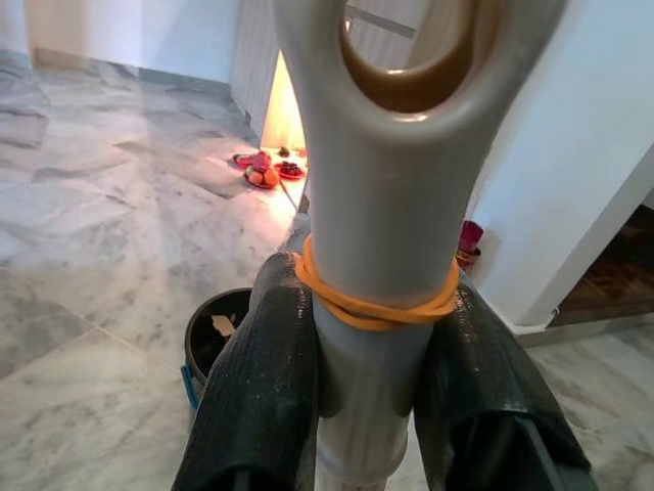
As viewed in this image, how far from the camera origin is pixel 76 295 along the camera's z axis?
1.061 m

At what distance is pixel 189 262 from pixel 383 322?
4.283 feet

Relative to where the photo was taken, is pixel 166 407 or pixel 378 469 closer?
pixel 378 469

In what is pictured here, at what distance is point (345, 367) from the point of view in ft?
0.220

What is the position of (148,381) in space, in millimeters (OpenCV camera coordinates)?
(-405, 307, 924)

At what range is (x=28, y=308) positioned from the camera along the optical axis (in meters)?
0.989

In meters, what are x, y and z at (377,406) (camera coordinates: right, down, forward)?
(0.009, 0.030, 0.076)

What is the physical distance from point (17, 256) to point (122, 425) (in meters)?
0.604

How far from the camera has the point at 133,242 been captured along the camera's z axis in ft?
4.228

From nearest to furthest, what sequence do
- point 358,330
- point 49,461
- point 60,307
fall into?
point 358,330
point 49,461
point 60,307

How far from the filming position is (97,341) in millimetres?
970

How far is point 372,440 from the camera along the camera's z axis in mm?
85

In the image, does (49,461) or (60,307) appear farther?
(60,307)

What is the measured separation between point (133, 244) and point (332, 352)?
4.450ft

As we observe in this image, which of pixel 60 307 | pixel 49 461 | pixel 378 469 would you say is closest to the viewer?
pixel 378 469

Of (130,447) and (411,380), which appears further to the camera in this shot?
(130,447)

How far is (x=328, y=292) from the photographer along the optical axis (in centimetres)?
6.3

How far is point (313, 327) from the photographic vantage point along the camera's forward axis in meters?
0.069

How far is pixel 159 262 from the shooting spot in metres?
1.251

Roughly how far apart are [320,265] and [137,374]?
1.009 meters

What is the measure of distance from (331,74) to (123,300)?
1.169m

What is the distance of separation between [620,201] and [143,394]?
1231 millimetres

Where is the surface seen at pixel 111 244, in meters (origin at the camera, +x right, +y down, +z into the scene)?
(-0.659, 0.004, 1.253)
